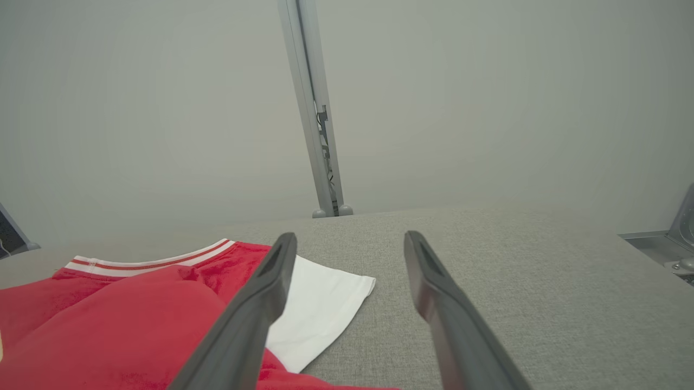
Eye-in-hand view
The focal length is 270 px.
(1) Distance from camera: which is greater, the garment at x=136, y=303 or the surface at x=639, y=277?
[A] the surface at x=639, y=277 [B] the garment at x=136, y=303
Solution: A
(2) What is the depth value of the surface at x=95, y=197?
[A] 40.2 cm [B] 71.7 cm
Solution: B
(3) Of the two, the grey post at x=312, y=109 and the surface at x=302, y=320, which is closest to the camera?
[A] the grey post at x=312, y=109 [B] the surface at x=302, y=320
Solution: B
